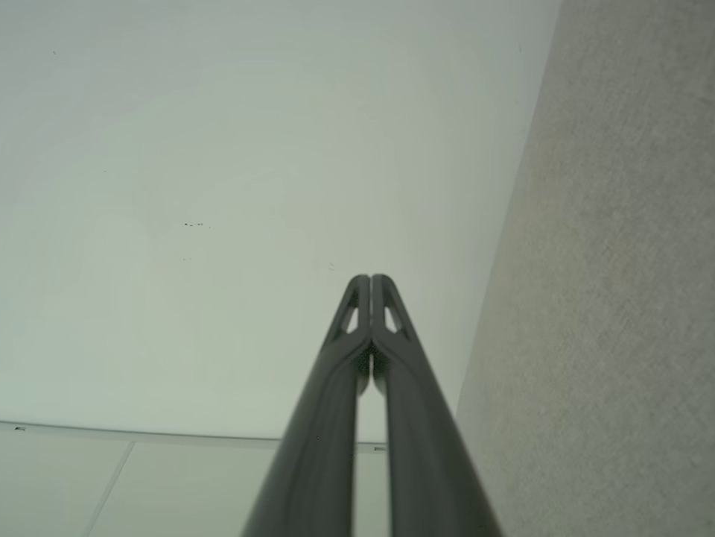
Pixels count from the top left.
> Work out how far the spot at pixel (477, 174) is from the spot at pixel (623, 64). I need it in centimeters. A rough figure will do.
39 cm
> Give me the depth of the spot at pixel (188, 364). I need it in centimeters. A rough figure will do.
85 cm
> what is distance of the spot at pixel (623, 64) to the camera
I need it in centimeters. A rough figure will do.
19 cm
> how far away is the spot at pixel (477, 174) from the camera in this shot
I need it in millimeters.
569 mm
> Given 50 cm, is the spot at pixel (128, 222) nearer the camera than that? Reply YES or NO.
NO
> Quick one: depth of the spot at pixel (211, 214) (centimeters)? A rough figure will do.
64 cm
